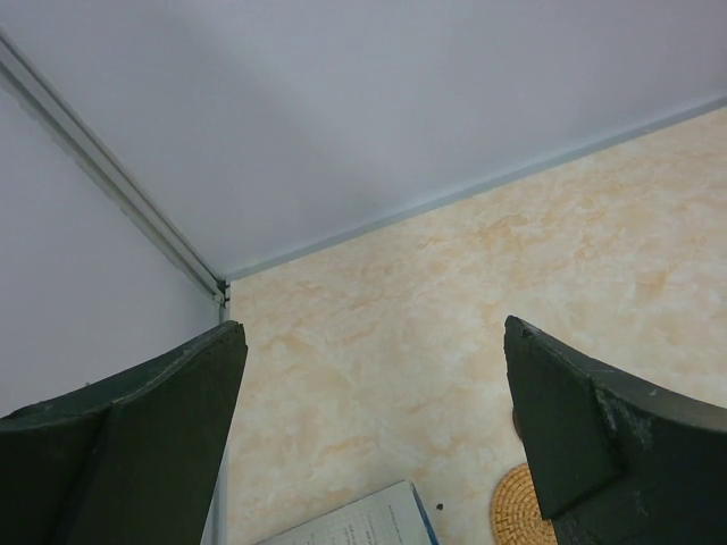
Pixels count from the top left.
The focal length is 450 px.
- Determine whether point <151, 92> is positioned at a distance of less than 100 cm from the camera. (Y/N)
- Y
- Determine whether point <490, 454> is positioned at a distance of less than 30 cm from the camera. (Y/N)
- N
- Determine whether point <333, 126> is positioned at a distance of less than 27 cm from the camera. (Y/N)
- N
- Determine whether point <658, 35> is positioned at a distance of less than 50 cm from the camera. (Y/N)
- N
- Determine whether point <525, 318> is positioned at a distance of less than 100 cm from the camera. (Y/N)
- Y
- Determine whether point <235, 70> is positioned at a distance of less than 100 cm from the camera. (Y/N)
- Y
